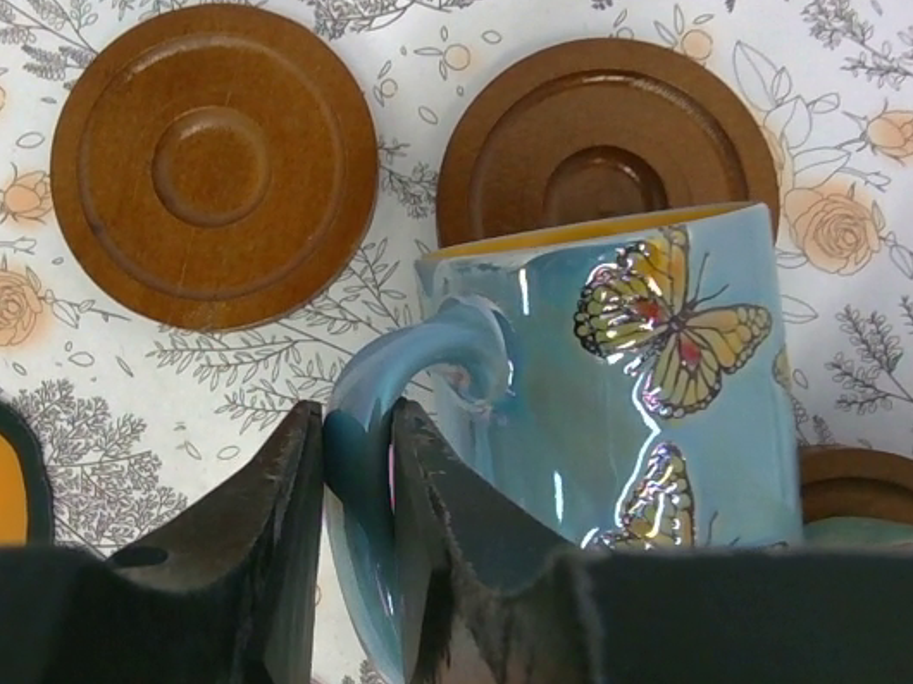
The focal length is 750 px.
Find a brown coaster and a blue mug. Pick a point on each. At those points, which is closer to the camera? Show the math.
Brown coaster: at (216, 167), depth ≈ 24.9 cm
Blue mug: at (600, 340), depth ≈ 17.0 cm
Depths: 17.0 < 24.9
Answer: blue mug
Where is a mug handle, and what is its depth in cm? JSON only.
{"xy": [459, 336], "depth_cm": 15.4}
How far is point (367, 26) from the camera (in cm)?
25.7
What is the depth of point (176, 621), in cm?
4.3
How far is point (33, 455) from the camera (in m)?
0.252
